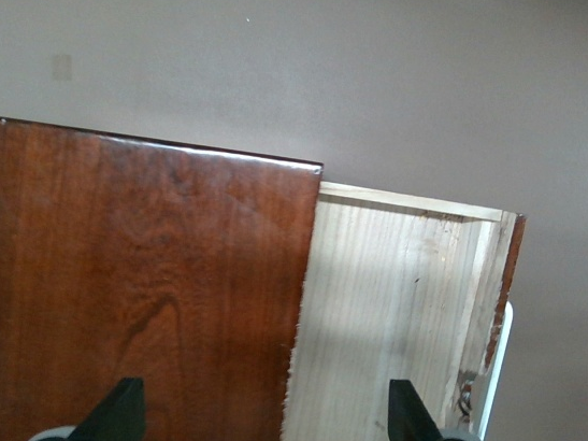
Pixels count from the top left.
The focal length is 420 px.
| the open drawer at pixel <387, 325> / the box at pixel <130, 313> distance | 9.4 inches. |
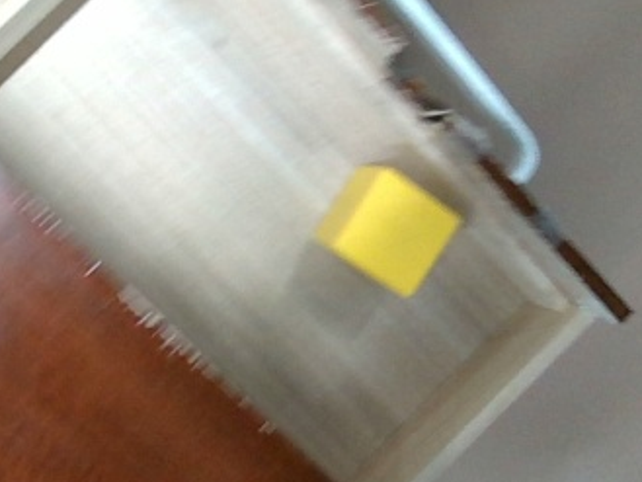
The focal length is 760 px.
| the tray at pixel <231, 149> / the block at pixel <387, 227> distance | 3.7 inches. |
